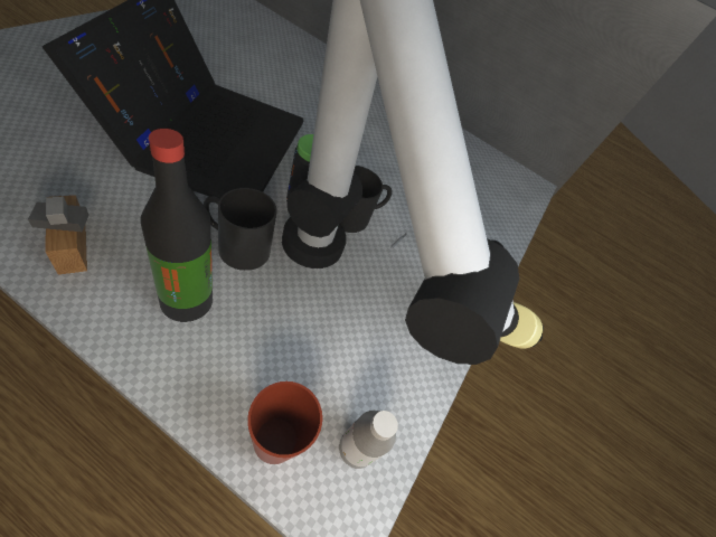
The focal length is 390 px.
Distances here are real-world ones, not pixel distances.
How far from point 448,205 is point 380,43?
0.541ft

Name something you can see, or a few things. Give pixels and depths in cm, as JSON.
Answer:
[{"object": "bottle", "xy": [177, 234], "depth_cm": 44.1}, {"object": "mug", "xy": [246, 214], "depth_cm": 68.0}, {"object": "cup", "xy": [283, 421], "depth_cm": 54.0}, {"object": "block", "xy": [56, 210], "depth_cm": 53.5}]

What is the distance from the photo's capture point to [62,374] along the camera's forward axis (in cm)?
110.9

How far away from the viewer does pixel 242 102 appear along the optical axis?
3.027 feet

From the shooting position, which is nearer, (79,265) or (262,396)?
(262,396)

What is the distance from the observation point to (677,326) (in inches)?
77.48

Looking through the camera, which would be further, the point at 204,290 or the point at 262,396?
the point at 204,290

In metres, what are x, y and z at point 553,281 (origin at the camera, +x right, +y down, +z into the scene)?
(0.949, 0.063, 1.911)

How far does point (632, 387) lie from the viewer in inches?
65.05

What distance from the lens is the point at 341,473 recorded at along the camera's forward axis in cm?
52.5

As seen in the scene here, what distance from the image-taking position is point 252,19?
3.932ft

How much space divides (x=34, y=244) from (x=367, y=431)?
0.567 m

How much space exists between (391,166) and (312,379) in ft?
1.880

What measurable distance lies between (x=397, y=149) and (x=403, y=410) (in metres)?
0.398

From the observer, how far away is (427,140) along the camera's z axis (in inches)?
14.17

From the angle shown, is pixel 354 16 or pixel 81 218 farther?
pixel 81 218

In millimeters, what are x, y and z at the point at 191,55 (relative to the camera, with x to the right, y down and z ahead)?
(-364, -467, 861)

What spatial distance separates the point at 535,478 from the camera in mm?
1306
